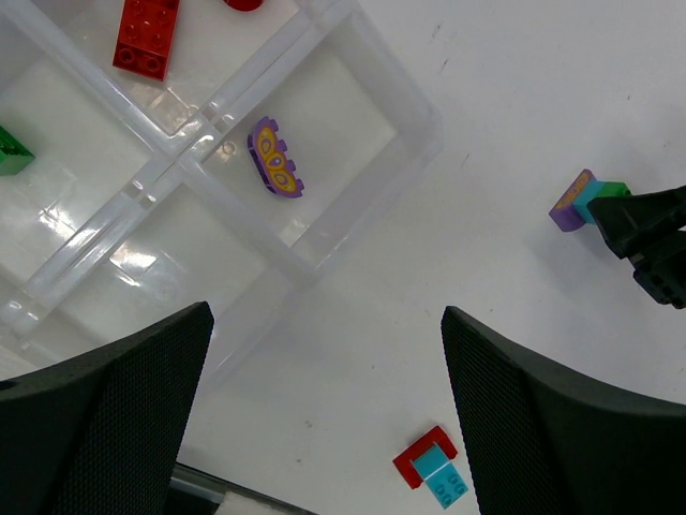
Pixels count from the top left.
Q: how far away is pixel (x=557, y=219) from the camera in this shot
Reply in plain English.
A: The distance from the camera to pixel (x=557, y=219) is 44.0 cm.
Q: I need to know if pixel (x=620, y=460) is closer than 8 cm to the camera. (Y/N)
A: Y.
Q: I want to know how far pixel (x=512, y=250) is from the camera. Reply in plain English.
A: Along the camera's viewing axis, pixel (x=512, y=250) is 43.8 cm out.
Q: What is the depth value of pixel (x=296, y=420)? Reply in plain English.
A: Pixel (x=296, y=420) lies at roughly 40.4 cm from the camera.
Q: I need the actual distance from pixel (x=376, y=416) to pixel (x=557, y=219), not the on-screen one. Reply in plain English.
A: The distance separating pixel (x=376, y=416) and pixel (x=557, y=219) is roughly 28.1 cm.
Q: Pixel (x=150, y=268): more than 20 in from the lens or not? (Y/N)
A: N.
